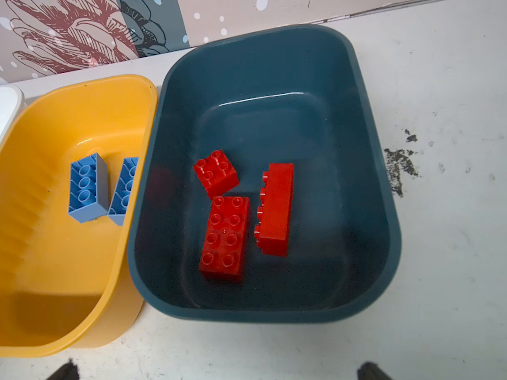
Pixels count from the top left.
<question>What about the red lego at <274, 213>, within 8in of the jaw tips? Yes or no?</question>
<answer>yes</answer>
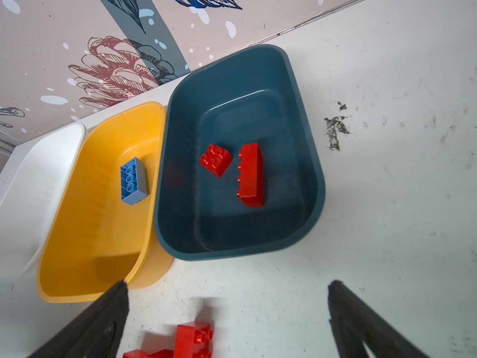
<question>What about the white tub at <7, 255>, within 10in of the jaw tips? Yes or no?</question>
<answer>no</answer>
